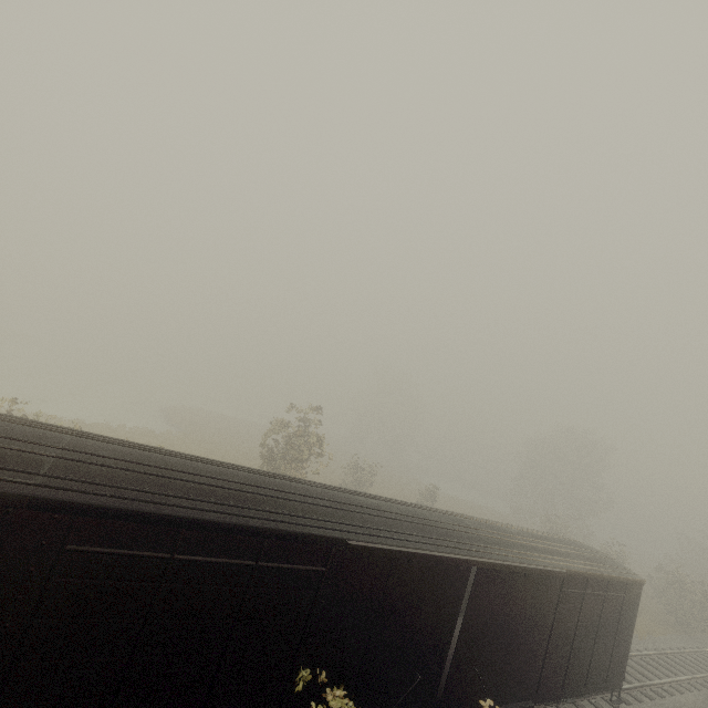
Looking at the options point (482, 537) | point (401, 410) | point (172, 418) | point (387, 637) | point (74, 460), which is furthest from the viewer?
point (401, 410)

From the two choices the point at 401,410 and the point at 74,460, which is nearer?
the point at 74,460

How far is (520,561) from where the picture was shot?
925 cm

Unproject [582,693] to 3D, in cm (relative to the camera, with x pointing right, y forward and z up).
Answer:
(707, 1095, -1049)

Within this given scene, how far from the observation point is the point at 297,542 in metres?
6.11

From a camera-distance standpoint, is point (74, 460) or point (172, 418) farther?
point (172, 418)

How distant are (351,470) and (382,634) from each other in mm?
22996

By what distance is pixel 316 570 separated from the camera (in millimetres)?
6328

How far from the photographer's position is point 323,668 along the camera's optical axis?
21.4 feet

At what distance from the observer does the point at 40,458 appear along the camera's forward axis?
5090 mm

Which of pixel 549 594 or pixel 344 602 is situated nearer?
pixel 344 602

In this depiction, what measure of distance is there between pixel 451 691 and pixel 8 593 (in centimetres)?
892

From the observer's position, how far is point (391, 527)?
7867 millimetres

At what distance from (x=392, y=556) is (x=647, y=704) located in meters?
16.3

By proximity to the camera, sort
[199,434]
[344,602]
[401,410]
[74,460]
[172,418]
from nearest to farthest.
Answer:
[74,460] → [344,602] → [199,434] → [172,418] → [401,410]

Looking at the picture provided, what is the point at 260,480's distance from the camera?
7.46 meters

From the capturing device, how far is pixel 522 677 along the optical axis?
945cm

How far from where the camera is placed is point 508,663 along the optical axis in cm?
909

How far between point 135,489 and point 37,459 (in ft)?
4.49
